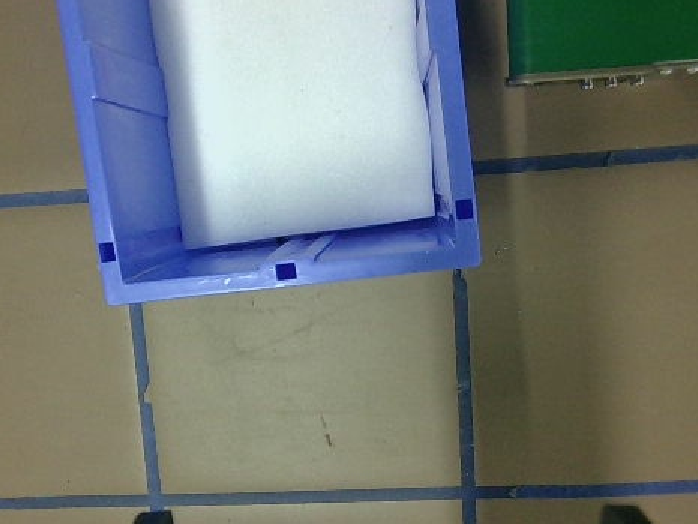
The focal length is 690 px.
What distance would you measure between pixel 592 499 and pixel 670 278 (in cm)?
17.6

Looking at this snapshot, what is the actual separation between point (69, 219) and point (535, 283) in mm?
355

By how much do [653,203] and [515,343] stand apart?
13.7cm

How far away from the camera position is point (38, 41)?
51.5 cm

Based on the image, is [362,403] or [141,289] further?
[362,403]

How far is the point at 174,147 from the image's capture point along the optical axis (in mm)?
475

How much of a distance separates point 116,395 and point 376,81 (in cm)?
31.7

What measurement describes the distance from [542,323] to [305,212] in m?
0.193

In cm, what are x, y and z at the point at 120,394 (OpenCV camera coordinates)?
(-18.2, 10.6, 54.9)

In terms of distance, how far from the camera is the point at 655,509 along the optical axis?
20.66 inches

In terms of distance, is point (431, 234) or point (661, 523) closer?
point (431, 234)

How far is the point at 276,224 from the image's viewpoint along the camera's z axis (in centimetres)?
47.7

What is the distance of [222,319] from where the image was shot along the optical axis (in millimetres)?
533

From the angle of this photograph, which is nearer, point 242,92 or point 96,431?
point 242,92

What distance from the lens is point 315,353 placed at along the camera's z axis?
53.0 centimetres

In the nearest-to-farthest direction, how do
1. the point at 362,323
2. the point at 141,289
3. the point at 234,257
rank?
1. the point at 141,289
2. the point at 234,257
3. the point at 362,323

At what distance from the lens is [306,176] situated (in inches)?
18.56

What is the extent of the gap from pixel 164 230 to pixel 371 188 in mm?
140

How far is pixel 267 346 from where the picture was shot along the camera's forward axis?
0.532m

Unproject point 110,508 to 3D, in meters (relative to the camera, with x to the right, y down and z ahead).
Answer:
(-0.197, 0.203, 0.564)

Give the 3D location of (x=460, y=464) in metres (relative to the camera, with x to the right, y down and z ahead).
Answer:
(0.085, 0.156, 0.533)

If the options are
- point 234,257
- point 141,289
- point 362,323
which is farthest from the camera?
point 362,323

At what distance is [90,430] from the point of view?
555 mm
